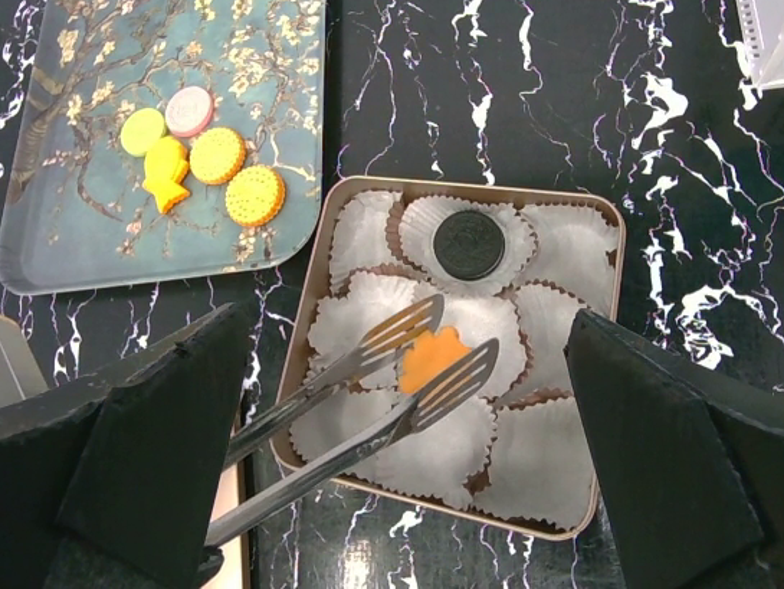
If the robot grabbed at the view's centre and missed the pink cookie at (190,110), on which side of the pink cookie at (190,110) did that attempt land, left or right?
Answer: right
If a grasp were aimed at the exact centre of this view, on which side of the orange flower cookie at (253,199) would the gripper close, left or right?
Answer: right
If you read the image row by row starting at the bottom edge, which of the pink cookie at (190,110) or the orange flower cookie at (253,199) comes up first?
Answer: the orange flower cookie
